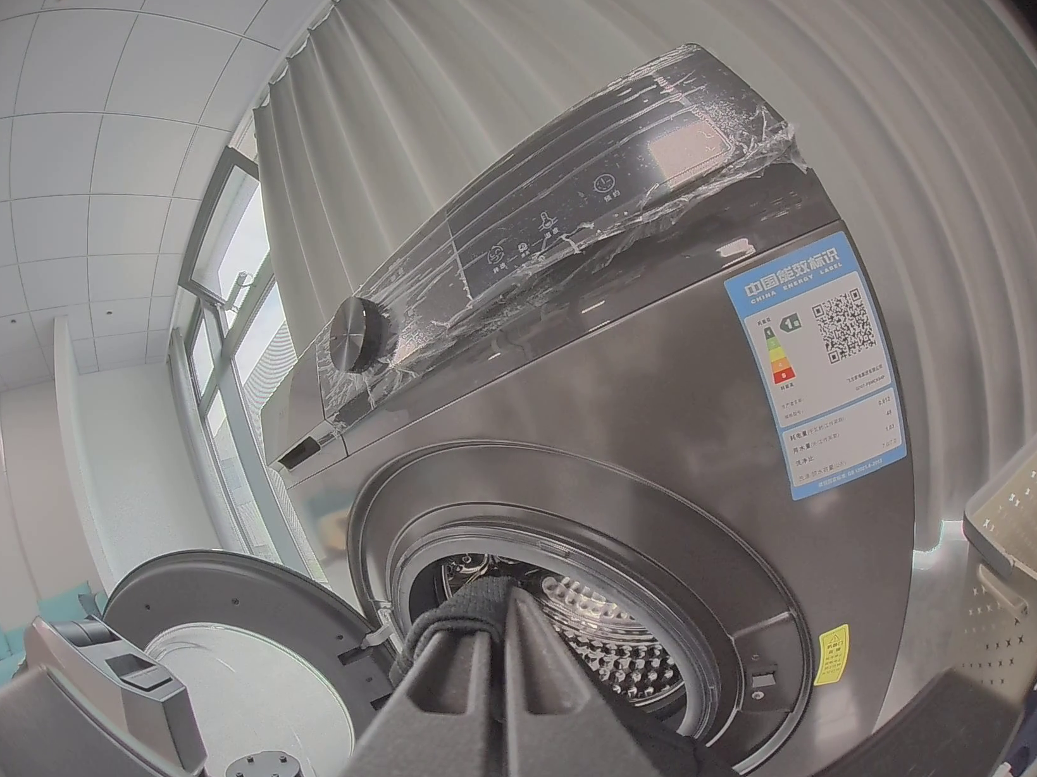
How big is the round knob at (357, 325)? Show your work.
Real size: about 5.6 cm
Endpoints: (350, 372), (362, 298)
Size in the image = sqrt((362 - 350)^2 + (372 - 298)^2) = 75 px
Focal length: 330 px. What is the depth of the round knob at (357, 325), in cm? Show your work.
Depth = focal length * real size / size in the image = 330 * 5.6 / 75 = 24.6 cm
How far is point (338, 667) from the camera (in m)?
0.308
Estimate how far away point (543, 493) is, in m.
0.206
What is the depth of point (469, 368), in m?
0.203
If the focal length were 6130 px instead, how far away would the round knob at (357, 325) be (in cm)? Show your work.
Depth = focal length * real size / size in the image = 6130 * 5.6 / 75 = 457.7 cm
